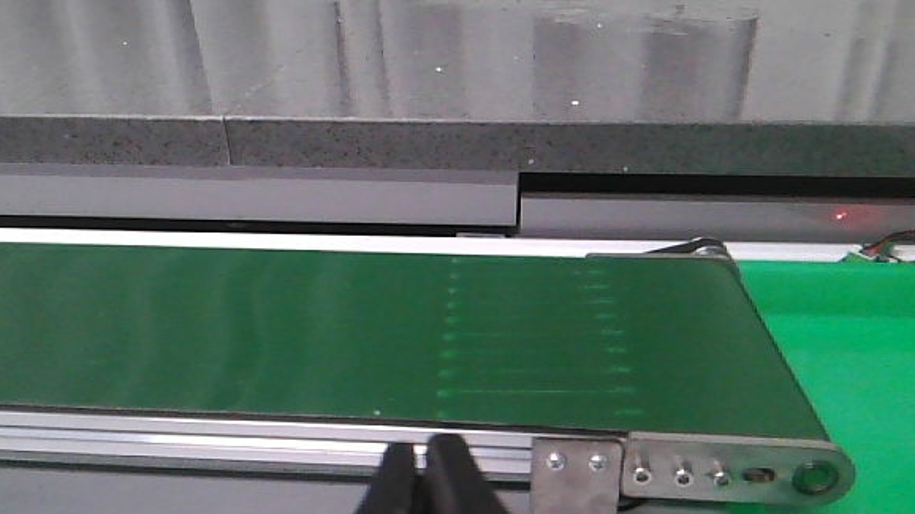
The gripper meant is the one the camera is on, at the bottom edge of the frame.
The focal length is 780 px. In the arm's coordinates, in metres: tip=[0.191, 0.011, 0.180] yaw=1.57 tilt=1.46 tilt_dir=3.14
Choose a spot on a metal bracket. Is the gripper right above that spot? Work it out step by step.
Metal bracket: pixel (580, 502)
Where the gripper would land: below the picture
Error right in the picture ≈ 0.059 m
Error up in the picture ≈ 0.144 m
Picture right, in the arm's axes = (cos(yaw), sin(yaw)) = (cos(1.57), sin(1.57)) = (0.001, 1.000)
Picture up, in the arm's axes = (-sin(yaw), cos(yaw)) = (-1.000, 0.001)
Move = error right × picture right + error up × picture up = 0.059 × (0.001, 1.000) + 0.144 × (-1.000, 0.001) = (-0.144, 0.059) m
New position = tip + move = (0.191, 0.011) + (-0.144, 0.059) = (0.047, 0.070) m
Distance to move = √((-0.144)² + 0.059²) = 0.156 m
Lined up (within 0.02 m)? 0.156 ≥ 0.02, so no
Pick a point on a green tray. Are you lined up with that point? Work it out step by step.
Green tray: pixel (850, 400)
Where the gripper would land: below the picture
Error right in the picture ≈ 0.223 m
Error up in the picture ≈ 0.253 m
Picture right, in the arm's axes = (cos(yaw), sin(yaw)) = (cos(1.57), sin(1.57)) = (0.001, 1.000)
Picture up, in the arm's axes = (-sin(yaw), cos(yaw)) = (-1.000, 0.001)
Move = error right × picture right + error up × picture up = 0.223 × (0.001, 1.000) + 0.253 × (-1.000, 0.001) = (-0.253, 0.223) m
New position = tip + move = (0.191, 0.011) + (-0.253, 0.223) = (-0.062, 0.234) m
Distance to move = √((-0.253)² + 0.223²) = 0.337 m
Lined up (within 0.02 m)? 0.337 ≥ 0.02, so no
